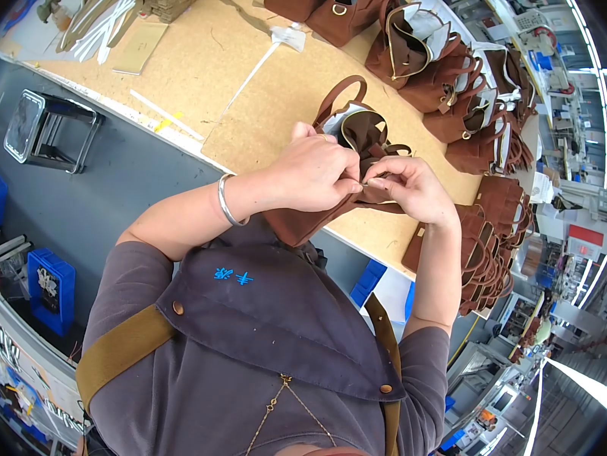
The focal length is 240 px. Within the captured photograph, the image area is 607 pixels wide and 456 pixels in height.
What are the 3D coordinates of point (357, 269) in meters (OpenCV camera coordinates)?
(0.370, 0.282, 1.554)

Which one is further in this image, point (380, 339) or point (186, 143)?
point (186, 143)

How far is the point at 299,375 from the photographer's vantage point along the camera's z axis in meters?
0.159

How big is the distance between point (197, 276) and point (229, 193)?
0.281 ft

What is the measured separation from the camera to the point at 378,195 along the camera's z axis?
0.276m

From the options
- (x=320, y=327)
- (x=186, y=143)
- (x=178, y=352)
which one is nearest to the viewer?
(x=178, y=352)

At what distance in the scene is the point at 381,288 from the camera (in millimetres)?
1290

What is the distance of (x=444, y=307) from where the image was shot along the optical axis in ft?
0.913

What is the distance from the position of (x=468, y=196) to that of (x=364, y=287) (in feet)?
2.912

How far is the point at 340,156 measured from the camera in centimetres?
22.7

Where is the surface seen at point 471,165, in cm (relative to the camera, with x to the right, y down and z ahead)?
(54.3, -19.7, 59.1)

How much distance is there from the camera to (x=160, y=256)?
0.225 metres

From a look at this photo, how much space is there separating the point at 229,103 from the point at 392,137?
0.443 meters

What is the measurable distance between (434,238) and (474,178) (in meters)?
0.752

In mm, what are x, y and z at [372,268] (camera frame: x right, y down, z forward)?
(471, 275, 1534)

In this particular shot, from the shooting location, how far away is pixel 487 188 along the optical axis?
0.724 m

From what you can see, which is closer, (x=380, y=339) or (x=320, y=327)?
(x=320, y=327)

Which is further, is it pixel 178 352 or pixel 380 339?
pixel 380 339

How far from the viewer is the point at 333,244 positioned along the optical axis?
1.479 metres

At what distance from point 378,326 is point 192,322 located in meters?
0.250

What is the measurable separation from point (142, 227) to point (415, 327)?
0.390 m

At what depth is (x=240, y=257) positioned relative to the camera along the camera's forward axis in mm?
256

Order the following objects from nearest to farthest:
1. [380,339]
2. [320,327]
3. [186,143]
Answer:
[320,327]
[380,339]
[186,143]
